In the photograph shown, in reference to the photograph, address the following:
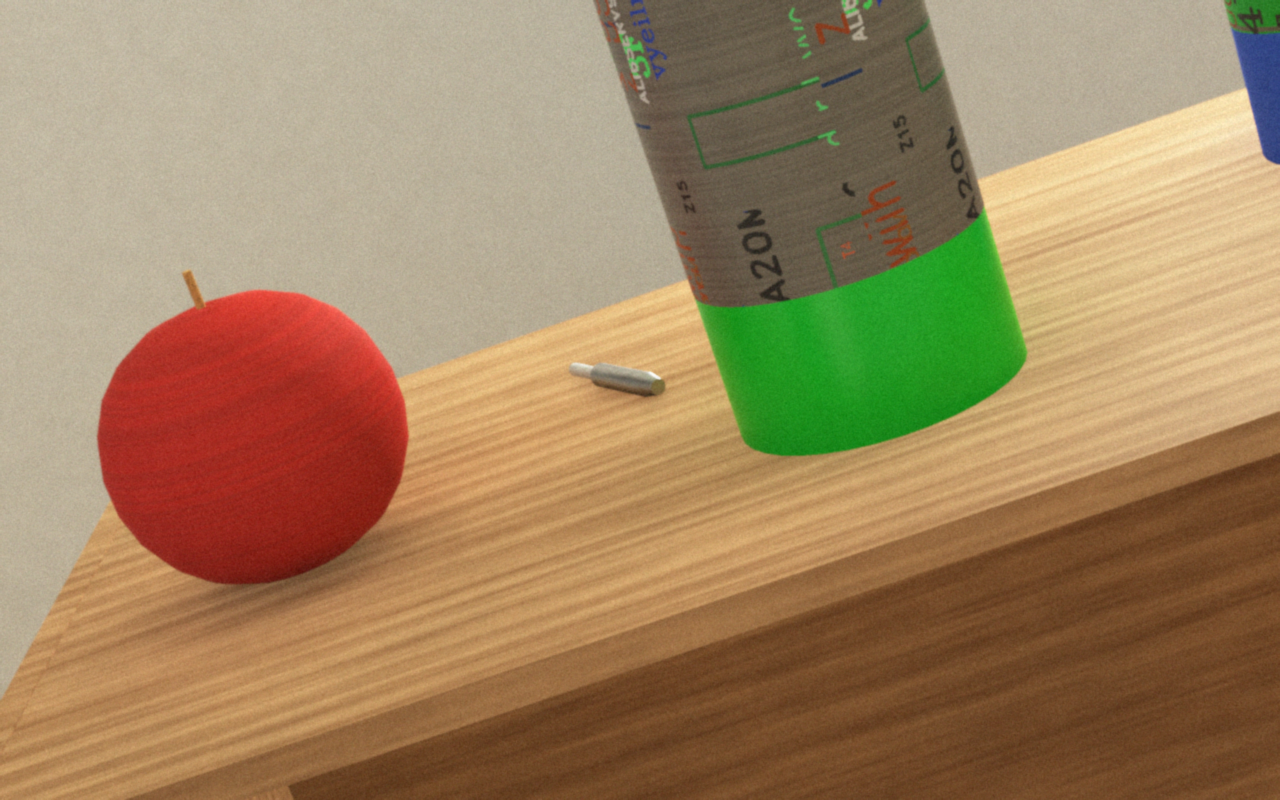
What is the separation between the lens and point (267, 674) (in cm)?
50.6

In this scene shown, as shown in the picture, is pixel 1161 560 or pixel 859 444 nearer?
pixel 859 444

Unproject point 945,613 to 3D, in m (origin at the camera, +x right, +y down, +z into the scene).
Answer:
(0.108, 0.075, 0.759)

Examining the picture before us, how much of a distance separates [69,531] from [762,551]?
4.01 metres

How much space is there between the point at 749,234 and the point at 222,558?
15.7 centimetres

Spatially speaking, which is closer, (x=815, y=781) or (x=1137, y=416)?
(x=1137, y=416)

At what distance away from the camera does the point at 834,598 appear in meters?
0.46

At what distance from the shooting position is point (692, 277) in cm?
53.0

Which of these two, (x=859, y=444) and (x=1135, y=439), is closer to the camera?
(x=1135, y=439)

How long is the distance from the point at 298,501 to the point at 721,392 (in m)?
0.13

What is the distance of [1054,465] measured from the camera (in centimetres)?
46.7

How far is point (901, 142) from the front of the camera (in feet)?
1.64

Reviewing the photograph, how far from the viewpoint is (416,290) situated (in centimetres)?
488.0

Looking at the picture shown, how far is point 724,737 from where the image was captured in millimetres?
767

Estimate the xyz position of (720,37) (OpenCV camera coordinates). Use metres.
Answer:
(0.018, -0.082, 0.487)

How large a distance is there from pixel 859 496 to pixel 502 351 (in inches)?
9.83

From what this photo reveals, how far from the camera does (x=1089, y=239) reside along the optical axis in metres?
0.61
